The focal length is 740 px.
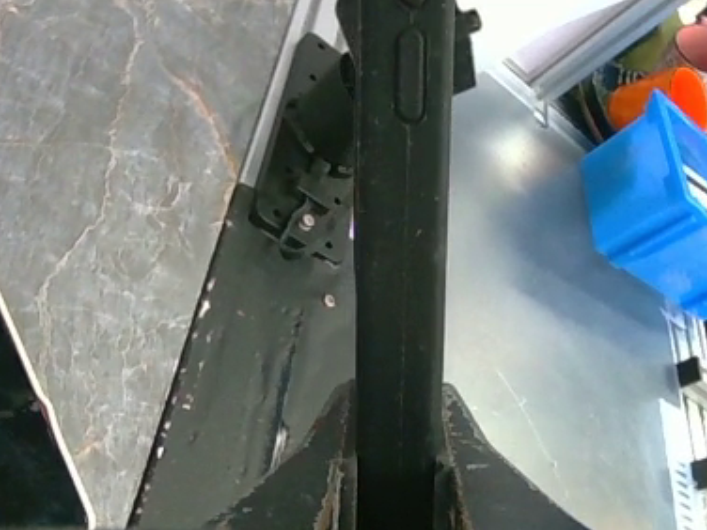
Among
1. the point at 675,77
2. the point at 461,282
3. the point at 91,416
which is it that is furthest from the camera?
the point at 675,77

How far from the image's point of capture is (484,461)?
0.313 feet

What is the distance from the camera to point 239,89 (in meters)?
0.52

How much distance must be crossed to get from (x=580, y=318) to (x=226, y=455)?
396 millimetres

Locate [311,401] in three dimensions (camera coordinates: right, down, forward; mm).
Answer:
(-24, 79, 426)

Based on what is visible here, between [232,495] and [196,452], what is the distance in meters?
0.03

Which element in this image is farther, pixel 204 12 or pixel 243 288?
pixel 204 12

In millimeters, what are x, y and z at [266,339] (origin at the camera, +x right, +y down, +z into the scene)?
(-50, 43, 427)

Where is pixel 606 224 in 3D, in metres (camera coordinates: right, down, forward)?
(0.258, -0.041, 0.739)

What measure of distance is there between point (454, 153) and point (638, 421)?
29.5cm

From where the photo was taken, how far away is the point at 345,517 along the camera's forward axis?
3.11 inches

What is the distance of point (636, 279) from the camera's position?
2.540 feet

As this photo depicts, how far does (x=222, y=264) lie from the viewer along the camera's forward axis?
1.426ft

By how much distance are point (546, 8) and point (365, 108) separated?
0.37 m

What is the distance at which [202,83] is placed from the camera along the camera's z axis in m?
0.49

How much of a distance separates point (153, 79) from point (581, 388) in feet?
1.35

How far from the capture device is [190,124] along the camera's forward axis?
0.47 metres

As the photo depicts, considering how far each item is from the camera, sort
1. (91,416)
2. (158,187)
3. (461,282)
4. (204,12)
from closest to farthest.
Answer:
(91,416) < (158,187) < (204,12) < (461,282)

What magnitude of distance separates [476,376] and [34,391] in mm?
309

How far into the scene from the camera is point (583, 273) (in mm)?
704

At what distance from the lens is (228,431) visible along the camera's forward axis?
1.263 ft

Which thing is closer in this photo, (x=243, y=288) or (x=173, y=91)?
(x=243, y=288)

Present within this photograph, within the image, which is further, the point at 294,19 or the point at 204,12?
the point at 294,19
